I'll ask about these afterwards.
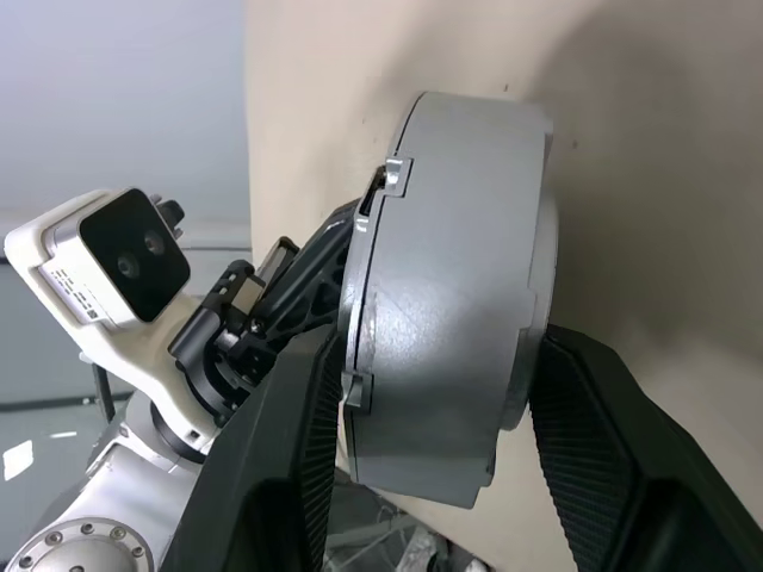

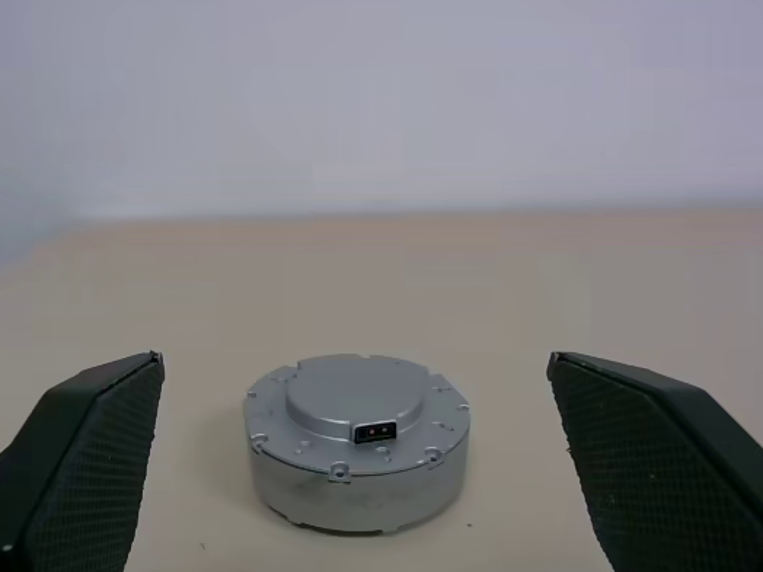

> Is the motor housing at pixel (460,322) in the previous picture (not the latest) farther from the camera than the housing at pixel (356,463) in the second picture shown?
no
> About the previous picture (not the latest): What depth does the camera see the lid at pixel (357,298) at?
82 mm
